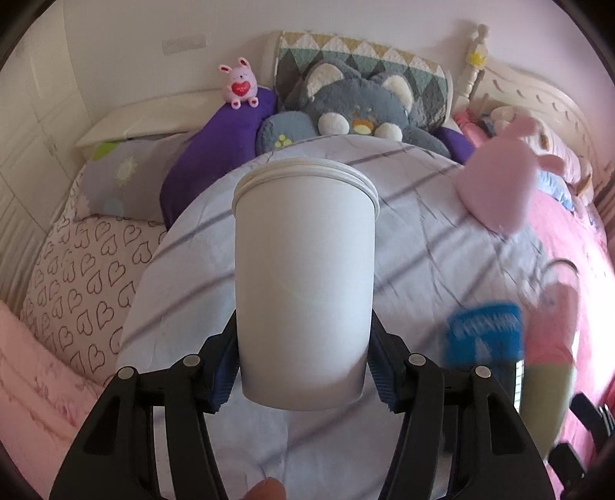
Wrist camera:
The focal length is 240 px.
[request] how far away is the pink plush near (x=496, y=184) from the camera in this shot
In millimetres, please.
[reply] ~192 millimetres
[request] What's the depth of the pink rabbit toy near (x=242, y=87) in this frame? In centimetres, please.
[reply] ~56.4 centimetres
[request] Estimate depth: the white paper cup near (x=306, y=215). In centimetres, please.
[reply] ~7.9 centimetres
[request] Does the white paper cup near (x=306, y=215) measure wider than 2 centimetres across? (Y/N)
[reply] Y
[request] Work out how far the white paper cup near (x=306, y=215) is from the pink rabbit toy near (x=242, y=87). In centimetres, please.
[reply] ~70.5 centimetres
